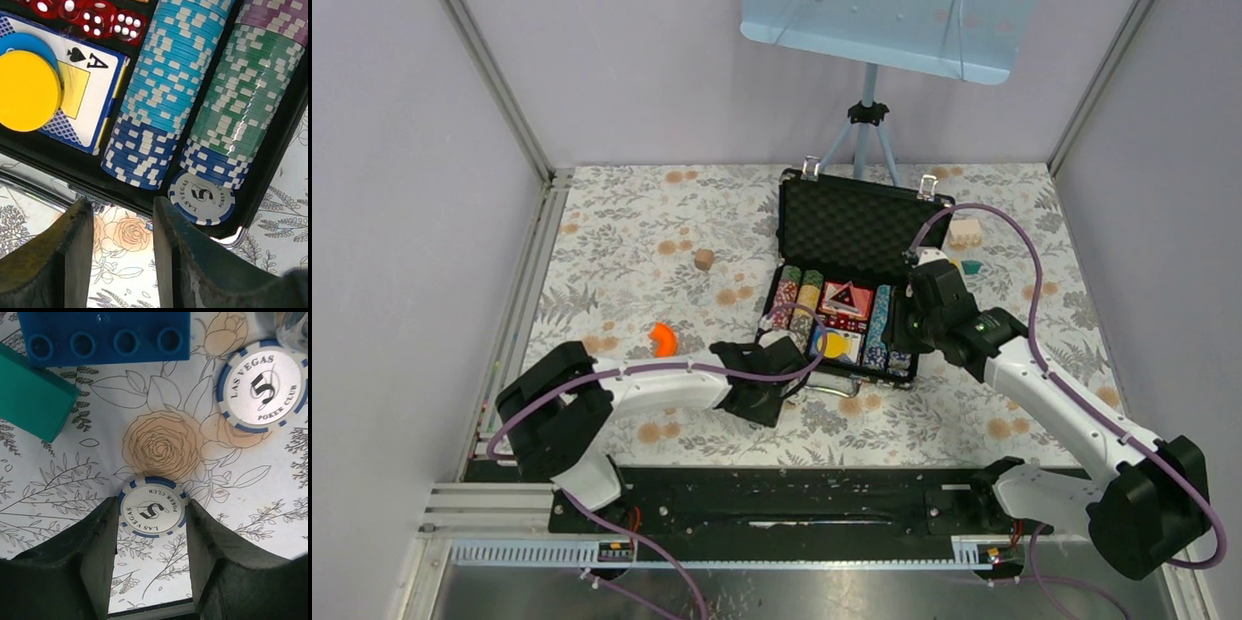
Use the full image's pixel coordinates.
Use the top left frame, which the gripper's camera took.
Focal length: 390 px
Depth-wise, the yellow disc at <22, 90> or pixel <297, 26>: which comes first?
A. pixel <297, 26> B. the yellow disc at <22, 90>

A

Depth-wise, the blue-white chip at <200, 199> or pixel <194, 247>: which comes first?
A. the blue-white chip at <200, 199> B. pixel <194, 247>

B

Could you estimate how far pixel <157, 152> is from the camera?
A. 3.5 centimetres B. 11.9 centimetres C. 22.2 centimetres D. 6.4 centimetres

C

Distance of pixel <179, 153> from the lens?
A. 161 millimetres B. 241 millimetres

B

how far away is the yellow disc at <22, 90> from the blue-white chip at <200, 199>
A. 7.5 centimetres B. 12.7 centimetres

B

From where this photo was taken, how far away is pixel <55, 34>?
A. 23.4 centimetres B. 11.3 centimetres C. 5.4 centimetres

A

